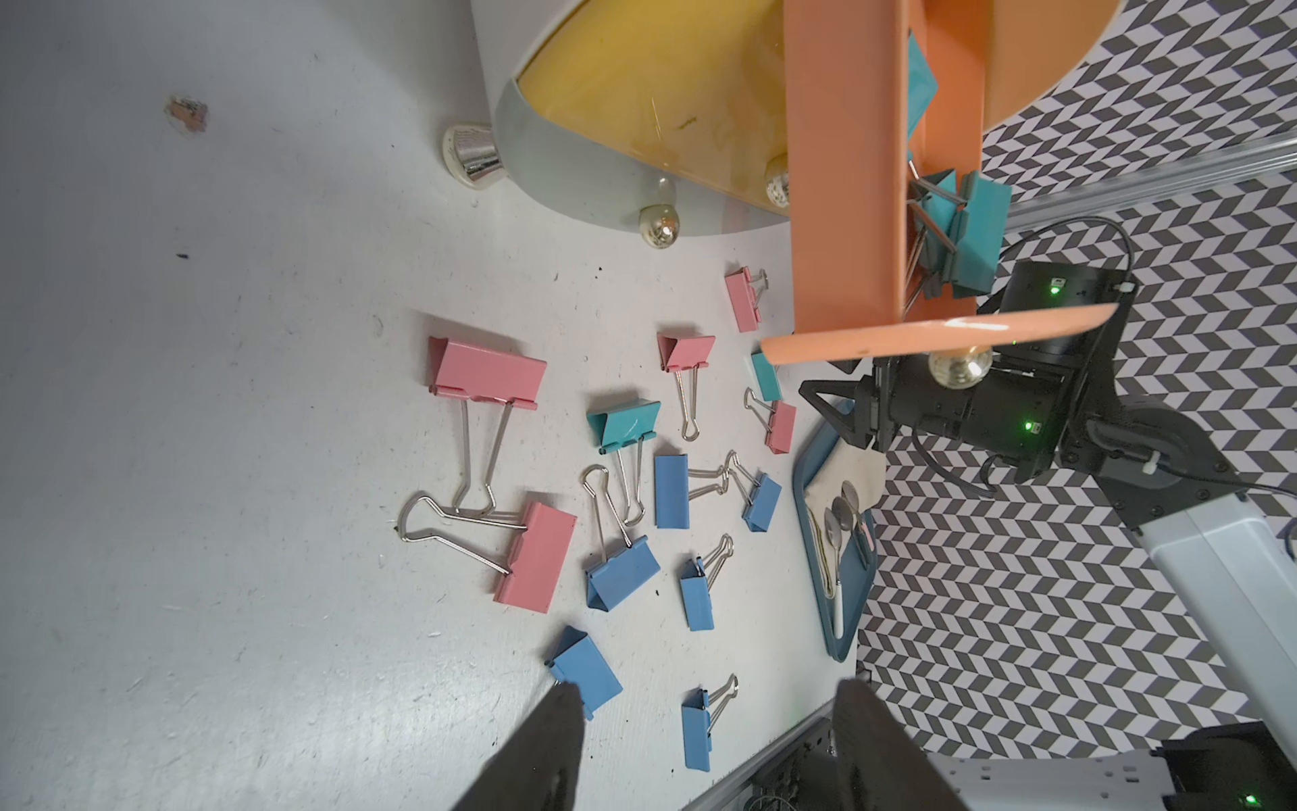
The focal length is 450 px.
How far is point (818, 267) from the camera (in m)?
0.123
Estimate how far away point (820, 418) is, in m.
0.623
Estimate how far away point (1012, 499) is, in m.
0.716
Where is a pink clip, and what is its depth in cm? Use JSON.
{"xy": [484, 376], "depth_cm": 22.6}
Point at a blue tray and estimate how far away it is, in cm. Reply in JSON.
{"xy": [858, 564], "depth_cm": 73.0}
